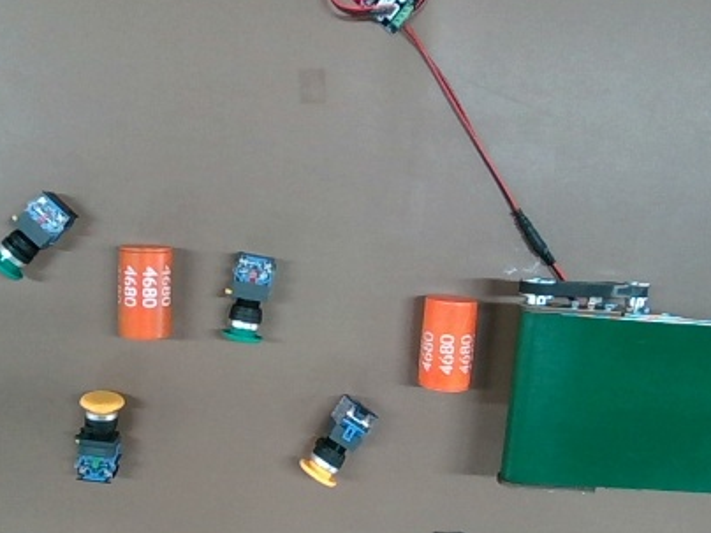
Question: How far away does the point at column 74, row 48 sit from the point where this was shot? Measure in centimetres.
Answer: Approximately 57.1 centimetres

Question: Please give distance of the point at column 704, row 217 from the point at column 74, row 48. Measure in centimetres.
Answer: Approximately 58.4 centimetres

Question: Tell me the distance from the viewpoint to the point at column 428, row 208. Measure in centimetres.
Answer: Approximately 62.8 centimetres

